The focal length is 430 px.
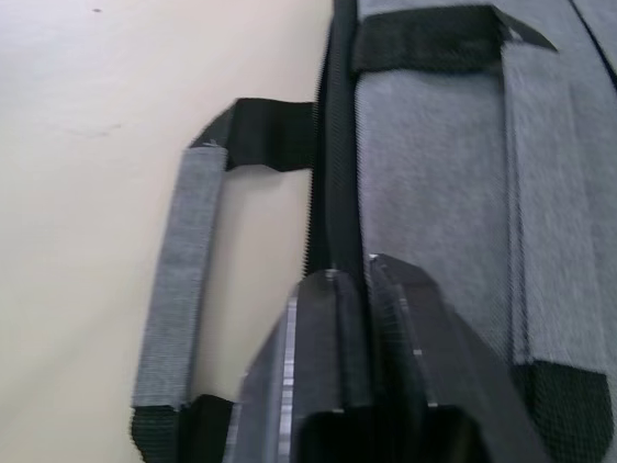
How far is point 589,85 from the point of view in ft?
0.42

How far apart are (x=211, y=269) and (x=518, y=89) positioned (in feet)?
0.34

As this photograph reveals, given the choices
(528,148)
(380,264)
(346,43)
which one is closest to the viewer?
(380,264)

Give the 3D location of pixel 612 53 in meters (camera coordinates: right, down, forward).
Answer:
(0.098, -0.057, 0.136)

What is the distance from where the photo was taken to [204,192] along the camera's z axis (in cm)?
13.7

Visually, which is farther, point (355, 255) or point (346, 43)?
point (346, 43)

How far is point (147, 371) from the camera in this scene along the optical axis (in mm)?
106

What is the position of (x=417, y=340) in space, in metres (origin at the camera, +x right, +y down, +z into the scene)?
(0.016, 0.016, 0.064)

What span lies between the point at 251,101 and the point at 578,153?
0.352 feet

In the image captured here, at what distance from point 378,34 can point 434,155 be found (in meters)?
0.05

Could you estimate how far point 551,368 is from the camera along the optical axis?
83 mm

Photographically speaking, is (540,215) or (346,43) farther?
(346,43)

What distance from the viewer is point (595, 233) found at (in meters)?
0.10

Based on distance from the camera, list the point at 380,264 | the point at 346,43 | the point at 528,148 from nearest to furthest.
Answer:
the point at 380,264 < the point at 528,148 < the point at 346,43

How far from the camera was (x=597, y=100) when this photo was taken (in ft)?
0.41

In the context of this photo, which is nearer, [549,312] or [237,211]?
[549,312]

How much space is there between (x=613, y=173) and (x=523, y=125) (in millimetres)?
27

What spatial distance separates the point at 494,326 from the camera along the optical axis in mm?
91

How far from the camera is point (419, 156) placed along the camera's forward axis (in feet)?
0.38

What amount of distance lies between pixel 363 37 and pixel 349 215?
68 mm

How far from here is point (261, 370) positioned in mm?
65

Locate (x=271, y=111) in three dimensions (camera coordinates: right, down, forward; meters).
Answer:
(-0.013, -0.044, 0.158)

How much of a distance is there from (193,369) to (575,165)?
0.11 meters
